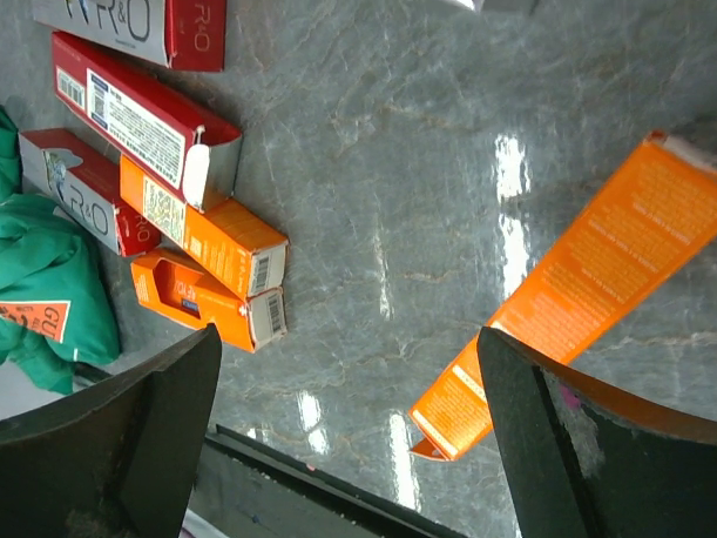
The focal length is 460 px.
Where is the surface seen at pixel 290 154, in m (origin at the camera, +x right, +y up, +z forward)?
(-0.042, 0.070, 0.281)

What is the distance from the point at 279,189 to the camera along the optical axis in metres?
0.295

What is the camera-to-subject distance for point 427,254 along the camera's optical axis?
24.0 centimetres

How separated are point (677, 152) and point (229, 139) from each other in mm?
236

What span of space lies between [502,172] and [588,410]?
0.465 feet

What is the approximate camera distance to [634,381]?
0.636 feet

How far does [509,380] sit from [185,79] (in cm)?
30.5

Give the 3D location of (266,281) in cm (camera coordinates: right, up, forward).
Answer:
(-6.0, -0.8, 30.2)

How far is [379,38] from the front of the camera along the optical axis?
0.731 ft

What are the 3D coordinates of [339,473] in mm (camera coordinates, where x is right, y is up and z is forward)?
(-14, -154, 341)

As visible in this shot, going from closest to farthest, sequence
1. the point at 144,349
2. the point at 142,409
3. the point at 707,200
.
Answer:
the point at 142,409
the point at 707,200
the point at 144,349

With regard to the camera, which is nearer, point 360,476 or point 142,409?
point 142,409

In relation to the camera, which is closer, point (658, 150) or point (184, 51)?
point (658, 150)

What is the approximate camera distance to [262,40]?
0.270 metres

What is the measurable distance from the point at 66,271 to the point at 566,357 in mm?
485

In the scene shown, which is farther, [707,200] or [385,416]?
[385,416]

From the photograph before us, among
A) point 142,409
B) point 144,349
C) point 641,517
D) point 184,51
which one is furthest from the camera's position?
point 144,349

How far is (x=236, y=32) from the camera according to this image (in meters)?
0.280

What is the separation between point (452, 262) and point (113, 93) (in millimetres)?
261

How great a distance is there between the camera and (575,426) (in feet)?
0.281

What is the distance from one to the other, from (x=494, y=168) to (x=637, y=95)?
5.9cm

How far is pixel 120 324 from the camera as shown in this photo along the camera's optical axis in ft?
1.724

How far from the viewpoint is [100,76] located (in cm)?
31.9
